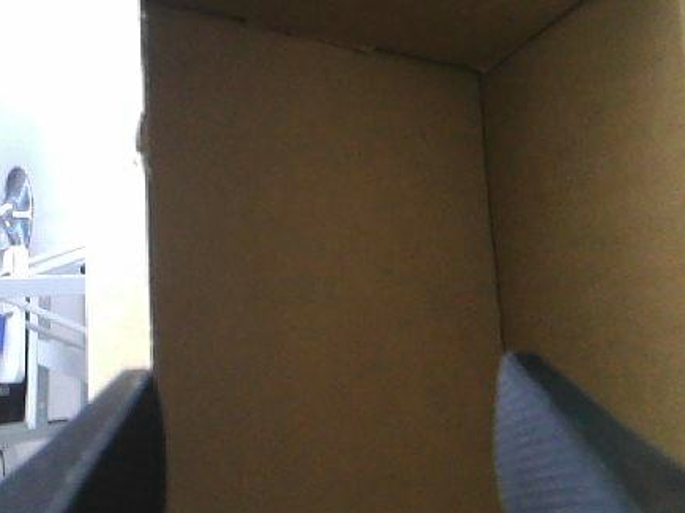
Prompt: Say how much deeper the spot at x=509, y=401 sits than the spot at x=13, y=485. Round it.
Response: Something like 3 cm.

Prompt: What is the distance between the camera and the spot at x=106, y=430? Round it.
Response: It's roughly 10 cm from the lens.

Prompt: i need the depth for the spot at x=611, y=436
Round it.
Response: Approximately 9 cm.

